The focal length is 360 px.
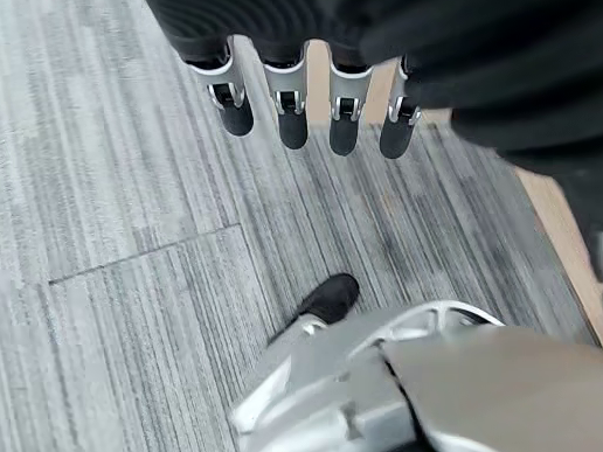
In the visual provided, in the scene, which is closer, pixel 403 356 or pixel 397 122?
pixel 403 356

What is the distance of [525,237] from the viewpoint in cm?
62.7

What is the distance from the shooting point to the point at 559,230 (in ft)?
1.990

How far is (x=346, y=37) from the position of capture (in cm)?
7.7

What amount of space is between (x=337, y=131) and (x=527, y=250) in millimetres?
597

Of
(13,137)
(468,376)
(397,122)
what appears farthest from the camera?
(13,137)

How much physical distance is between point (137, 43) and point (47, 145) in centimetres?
24.0

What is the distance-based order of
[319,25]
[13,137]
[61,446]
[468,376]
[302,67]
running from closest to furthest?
1. [319,25]
2. [468,376]
3. [302,67]
4. [61,446]
5. [13,137]

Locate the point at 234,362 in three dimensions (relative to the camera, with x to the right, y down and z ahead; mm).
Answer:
(-103, 210, 562)

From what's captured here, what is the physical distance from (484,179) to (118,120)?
2.141 ft

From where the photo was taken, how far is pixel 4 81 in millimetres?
663

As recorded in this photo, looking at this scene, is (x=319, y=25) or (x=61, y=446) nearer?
(x=319, y=25)

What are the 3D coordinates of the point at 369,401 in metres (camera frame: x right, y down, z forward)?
(0.020, 0.052, 0.107)

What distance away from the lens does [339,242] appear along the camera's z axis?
61.4 cm

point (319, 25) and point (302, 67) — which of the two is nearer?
point (319, 25)

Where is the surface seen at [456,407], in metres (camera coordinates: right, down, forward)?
(0.040, 0.047, 0.093)

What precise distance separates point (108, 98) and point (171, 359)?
1.503 feet

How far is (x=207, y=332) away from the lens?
1.876 feet

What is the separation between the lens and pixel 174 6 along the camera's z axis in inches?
3.16

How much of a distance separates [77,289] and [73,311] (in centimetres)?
3.4

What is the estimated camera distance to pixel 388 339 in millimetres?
147

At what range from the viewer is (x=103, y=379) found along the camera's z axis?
0.551 meters

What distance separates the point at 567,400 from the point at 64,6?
0.913 metres
